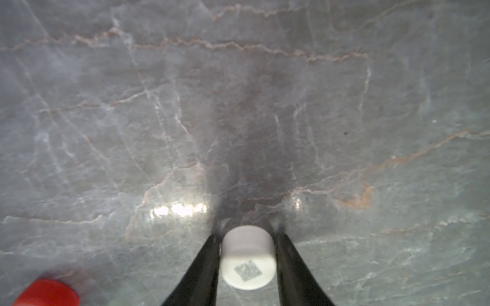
To grasp the small round white plastic cap at (247,258), the gripper must open about twenty-seven millimetres.
